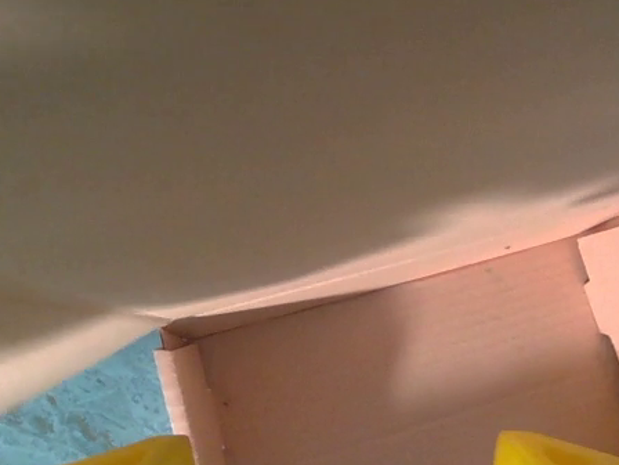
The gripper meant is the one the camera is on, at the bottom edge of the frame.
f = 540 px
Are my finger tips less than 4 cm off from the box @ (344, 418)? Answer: no
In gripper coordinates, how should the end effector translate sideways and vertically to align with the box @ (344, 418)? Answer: 0.1 cm right and 5.4 cm down
